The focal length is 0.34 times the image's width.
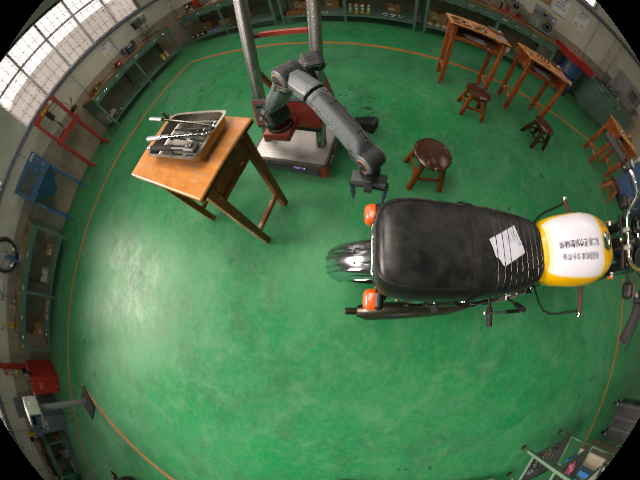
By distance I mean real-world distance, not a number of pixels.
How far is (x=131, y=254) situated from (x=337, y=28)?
3.928 metres

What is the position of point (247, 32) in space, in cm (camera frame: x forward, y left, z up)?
(72.4, 36.9, 105.7)

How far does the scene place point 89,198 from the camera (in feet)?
6.539

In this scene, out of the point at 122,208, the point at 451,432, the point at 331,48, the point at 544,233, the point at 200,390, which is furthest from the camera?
the point at 331,48

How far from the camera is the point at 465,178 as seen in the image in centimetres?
134.1

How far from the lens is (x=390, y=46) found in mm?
1921

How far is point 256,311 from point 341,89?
6.532 feet

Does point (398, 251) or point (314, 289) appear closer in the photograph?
point (398, 251)

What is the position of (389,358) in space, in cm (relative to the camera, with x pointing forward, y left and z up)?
(110.9, -40.3, -68.7)

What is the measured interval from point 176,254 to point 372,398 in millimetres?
1707

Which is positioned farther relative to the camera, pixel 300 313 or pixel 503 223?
pixel 300 313

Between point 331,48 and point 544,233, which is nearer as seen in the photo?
point 544,233

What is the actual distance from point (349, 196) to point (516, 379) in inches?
72.27

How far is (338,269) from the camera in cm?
75.6

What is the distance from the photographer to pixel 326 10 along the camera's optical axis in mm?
2247

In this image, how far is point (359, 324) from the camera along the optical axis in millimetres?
1189

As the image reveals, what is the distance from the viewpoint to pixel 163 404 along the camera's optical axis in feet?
3.743

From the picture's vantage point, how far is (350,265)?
712 millimetres

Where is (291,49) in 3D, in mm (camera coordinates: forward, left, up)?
(2096, 370, 2474)

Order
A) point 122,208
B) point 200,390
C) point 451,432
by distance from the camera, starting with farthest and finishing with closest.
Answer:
point 122,208
point 200,390
point 451,432

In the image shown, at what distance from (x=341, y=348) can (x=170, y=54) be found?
5862 millimetres

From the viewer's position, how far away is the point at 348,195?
4.630 ft

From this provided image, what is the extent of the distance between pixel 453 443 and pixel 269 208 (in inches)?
80.12
